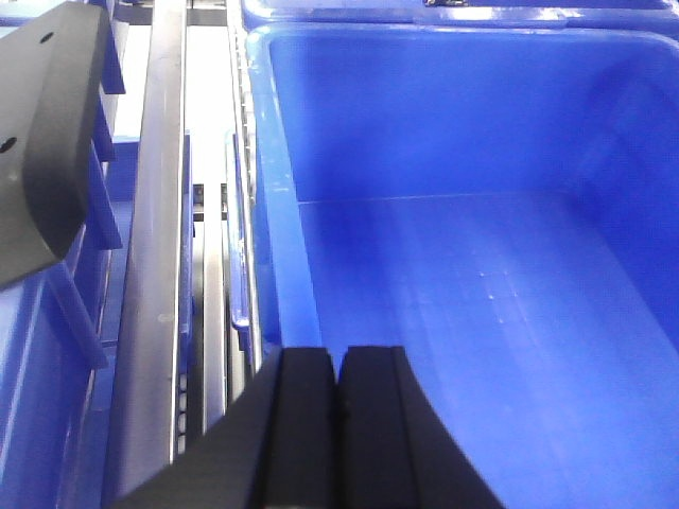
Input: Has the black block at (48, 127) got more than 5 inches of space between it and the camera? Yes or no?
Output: yes
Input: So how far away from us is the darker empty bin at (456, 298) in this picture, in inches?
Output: About 16.3 inches from the camera.
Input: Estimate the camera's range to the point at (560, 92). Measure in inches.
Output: I'd say 16.4 inches.
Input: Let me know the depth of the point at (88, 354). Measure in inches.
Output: Approximately 12.4 inches.
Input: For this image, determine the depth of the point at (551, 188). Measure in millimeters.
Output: Close to 501 millimeters.
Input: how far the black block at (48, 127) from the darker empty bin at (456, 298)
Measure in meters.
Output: Around 0.304 meters, point to point.
